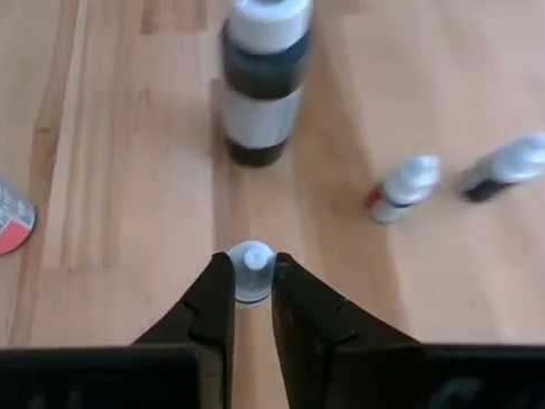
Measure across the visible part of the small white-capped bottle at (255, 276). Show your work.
True span ≈ 1.9 cm
Edge pixels: (249, 241), (260, 303)
Span in pixels = √((260 − 249)² + (303 − 241)²) = 63 px
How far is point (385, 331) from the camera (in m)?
0.062
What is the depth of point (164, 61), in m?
0.230
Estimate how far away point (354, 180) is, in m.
0.196
